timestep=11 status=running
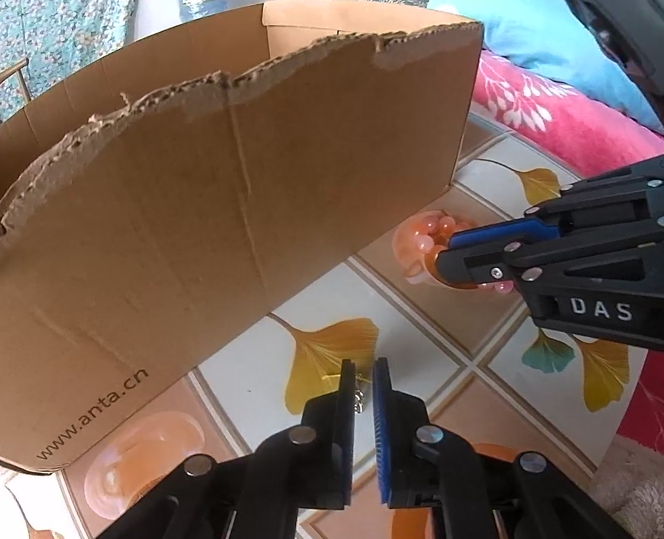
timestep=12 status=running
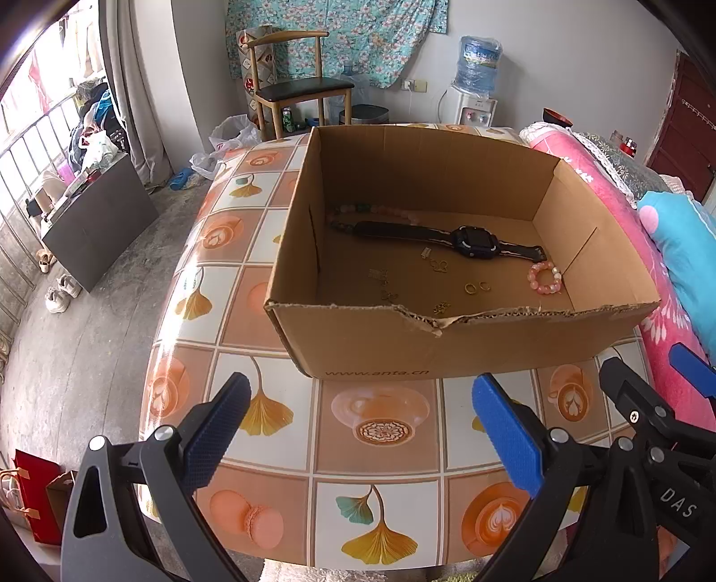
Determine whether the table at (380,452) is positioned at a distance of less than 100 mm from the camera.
no

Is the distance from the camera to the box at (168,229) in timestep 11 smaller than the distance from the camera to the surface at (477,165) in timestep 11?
yes

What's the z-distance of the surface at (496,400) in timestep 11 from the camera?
122 mm

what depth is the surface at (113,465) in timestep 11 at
109 mm

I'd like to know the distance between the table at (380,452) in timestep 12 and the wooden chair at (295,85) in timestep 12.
1451 mm

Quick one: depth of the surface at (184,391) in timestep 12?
206 mm

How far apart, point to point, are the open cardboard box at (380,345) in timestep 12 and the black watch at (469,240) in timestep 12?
200 mm

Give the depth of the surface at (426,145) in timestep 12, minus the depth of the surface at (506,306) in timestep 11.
109 mm

